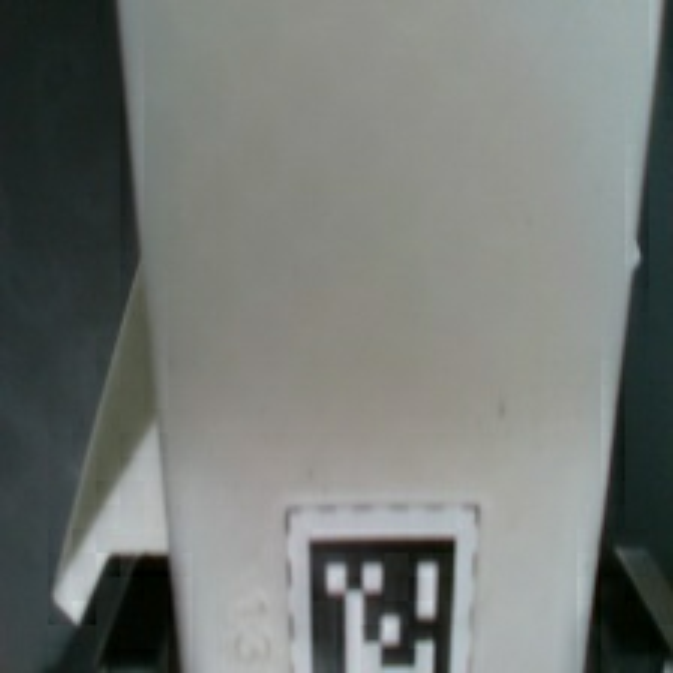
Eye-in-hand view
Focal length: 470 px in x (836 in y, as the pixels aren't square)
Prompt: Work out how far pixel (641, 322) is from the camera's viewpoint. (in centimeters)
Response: Looks like 28.2 centimeters.

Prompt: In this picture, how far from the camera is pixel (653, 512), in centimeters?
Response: I'd say 31.9 centimeters.

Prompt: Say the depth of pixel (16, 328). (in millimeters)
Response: Somewhere near 220 millimeters.

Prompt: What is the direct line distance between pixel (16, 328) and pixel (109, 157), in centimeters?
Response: I'd say 6.5 centimeters.

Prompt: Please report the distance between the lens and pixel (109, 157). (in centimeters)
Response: It's about 20.9 centimeters away.

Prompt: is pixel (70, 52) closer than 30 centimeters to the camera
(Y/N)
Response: Y.

